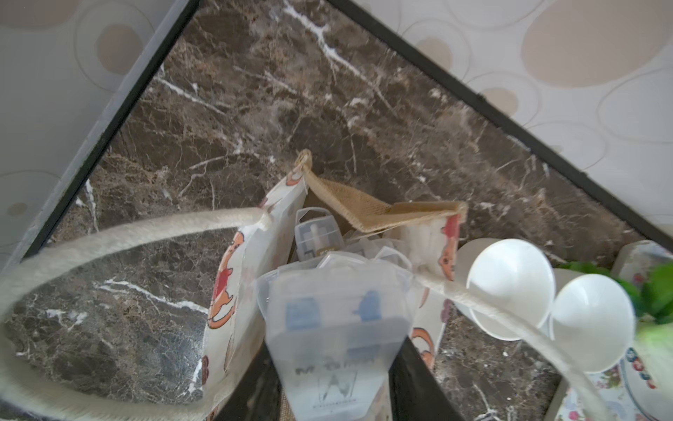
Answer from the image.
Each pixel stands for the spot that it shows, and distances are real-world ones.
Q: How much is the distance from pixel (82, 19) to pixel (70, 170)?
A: Approximately 0.179m.
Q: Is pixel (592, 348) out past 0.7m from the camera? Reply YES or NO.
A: NO
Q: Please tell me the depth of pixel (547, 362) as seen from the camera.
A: I'd estimate 0.323m.
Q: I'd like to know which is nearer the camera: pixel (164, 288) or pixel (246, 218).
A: Pretty sure it's pixel (246, 218).
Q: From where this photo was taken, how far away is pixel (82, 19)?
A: Pixel (82, 19) sits about 0.251m away.
